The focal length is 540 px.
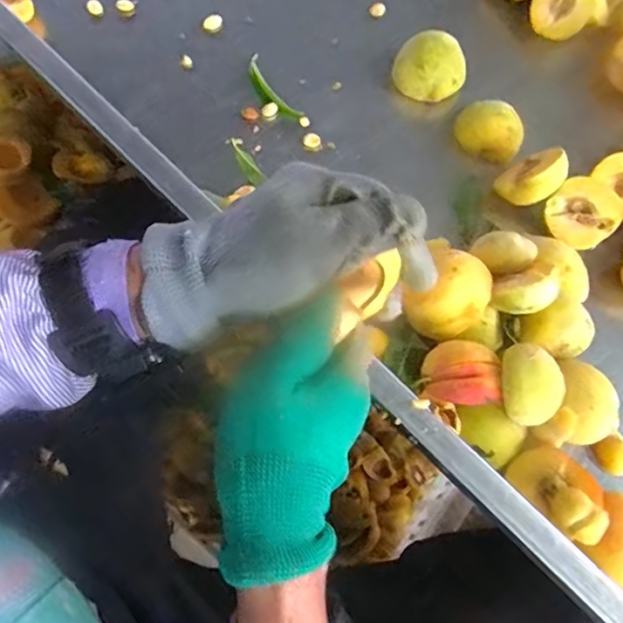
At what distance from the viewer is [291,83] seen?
0.518 metres

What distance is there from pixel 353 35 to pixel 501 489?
17.68 inches

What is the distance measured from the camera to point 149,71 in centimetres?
50.5

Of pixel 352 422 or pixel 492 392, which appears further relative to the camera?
pixel 492 392

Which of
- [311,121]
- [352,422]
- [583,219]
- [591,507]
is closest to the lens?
[352,422]

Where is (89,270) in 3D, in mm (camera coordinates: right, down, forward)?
(-105, -19, 254)

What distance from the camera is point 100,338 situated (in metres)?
0.262

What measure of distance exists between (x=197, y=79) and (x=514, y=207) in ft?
1.039

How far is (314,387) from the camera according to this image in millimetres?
243

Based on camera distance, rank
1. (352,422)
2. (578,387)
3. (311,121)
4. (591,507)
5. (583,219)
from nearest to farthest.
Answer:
(352,422)
(591,507)
(578,387)
(583,219)
(311,121)

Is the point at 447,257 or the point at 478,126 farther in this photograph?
the point at 478,126

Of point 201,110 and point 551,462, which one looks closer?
point 551,462

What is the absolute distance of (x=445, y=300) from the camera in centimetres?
38.9

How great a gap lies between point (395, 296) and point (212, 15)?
38.8cm

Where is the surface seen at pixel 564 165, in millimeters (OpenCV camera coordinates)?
(211, -122, 446)

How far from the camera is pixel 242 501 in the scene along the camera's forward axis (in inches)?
8.99

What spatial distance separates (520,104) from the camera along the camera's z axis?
562mm

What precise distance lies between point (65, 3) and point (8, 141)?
15.0 cm

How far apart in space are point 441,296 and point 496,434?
106 millimetres

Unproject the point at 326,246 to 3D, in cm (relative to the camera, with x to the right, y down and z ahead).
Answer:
(0.7, -2.9, 23.5)

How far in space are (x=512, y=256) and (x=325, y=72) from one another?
262 millimetres

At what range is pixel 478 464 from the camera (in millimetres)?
340

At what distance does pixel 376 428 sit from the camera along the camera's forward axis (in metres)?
0.654
